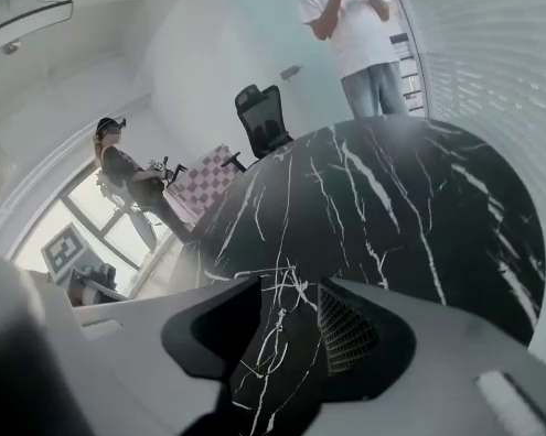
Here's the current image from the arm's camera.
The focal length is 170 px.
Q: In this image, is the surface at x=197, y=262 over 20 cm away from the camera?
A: yes
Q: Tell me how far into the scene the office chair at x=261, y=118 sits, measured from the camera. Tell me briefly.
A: Roughly 142 cm.
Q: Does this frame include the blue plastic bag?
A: no
